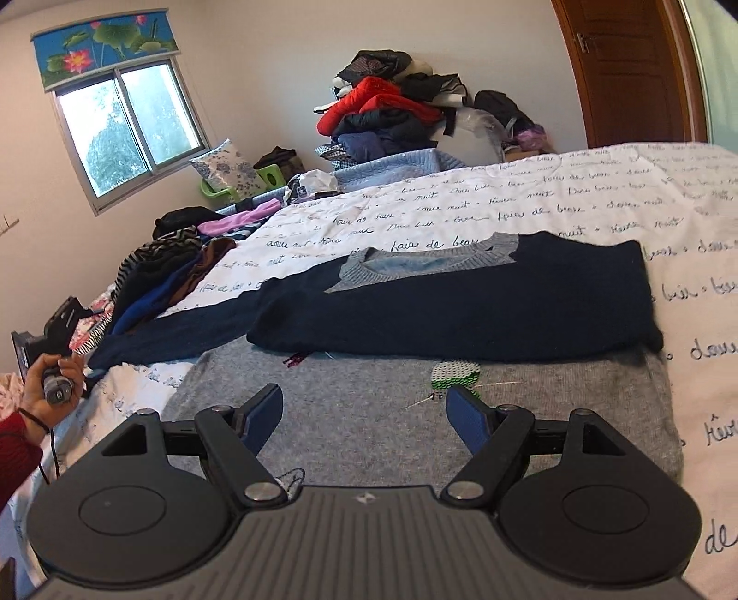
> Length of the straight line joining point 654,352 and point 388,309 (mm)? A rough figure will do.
225
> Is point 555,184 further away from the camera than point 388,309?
yes
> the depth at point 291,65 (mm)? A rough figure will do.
2182
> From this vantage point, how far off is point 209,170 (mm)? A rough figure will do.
2108
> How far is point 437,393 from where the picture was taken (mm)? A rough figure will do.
224
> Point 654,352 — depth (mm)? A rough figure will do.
166
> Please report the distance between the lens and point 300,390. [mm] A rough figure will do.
276
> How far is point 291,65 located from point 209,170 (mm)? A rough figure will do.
1080
